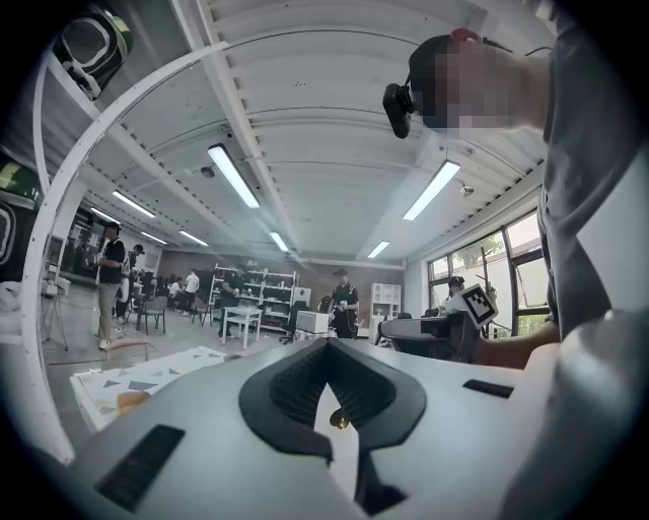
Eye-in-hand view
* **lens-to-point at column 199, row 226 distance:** 3.83 m
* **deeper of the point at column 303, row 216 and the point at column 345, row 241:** the point at column 345, row 241
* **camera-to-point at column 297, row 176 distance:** 2.09 m
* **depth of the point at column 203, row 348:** 0.74 m
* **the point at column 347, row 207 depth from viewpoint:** 2.79 m
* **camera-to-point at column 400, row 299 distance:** 4.73 m
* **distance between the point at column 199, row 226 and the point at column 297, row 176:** 3.83 m
